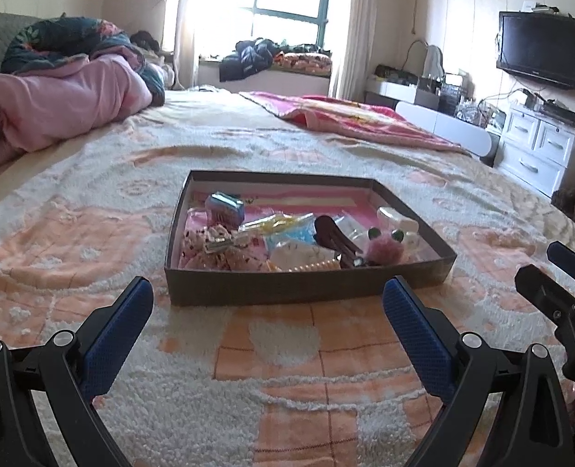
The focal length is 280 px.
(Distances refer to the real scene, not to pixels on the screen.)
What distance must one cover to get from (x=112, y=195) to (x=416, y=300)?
0.433 m

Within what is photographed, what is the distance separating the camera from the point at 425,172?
64.1 centimetres

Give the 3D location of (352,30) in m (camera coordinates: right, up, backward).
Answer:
(0.717, 2.056, -2.320)

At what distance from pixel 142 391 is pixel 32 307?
13.7 centimetres

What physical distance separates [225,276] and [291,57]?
296.8 centimetres

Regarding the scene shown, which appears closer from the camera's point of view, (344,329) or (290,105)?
(344,329)

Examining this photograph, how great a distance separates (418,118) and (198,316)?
2.418m

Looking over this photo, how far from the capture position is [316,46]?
8.919 feet

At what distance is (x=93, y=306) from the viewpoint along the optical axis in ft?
0.643

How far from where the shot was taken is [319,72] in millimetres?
2648

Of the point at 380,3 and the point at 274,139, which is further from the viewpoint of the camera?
the point at 380,3

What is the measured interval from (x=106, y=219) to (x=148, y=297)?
289 millimetres

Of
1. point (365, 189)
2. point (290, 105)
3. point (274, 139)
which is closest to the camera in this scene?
point (365, 189)

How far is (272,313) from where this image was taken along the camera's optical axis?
23.6cm

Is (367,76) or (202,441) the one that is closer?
(202,441)

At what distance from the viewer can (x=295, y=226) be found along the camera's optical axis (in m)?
0.315

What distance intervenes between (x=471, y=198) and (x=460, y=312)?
40.5cm

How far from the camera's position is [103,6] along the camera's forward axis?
1676 mm

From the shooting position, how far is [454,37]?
184.2 centimetres

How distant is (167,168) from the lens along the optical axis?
48.4 cm

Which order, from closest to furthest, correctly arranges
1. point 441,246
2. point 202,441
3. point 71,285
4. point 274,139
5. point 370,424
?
point 202,441, point 370,424, point 71,285, point 441,246, point 274,139

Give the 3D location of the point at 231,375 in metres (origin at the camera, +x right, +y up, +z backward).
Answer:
(-0.036, -0.099, -0.176)

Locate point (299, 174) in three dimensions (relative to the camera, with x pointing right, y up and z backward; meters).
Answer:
(0.019, 0.092, -0.435)
